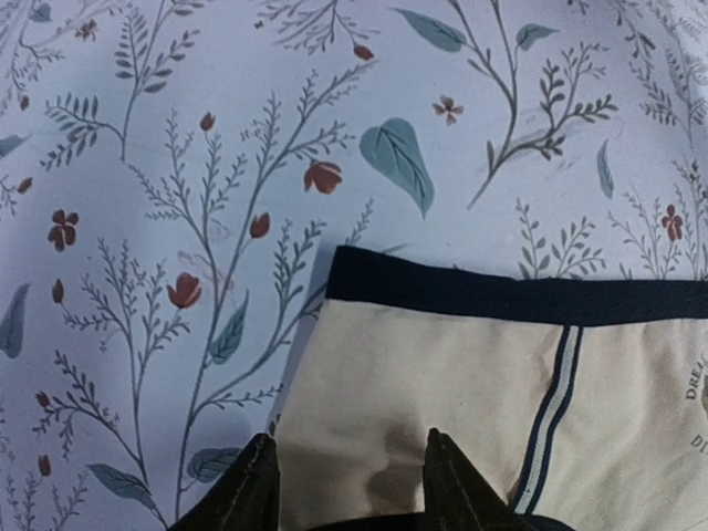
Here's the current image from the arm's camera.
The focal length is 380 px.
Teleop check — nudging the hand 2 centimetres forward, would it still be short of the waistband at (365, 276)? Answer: Yes.
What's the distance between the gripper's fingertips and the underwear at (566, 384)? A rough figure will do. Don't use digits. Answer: Seven centimetres.
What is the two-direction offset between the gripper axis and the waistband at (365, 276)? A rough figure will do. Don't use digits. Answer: Right zero centimetres / up four centimetres.
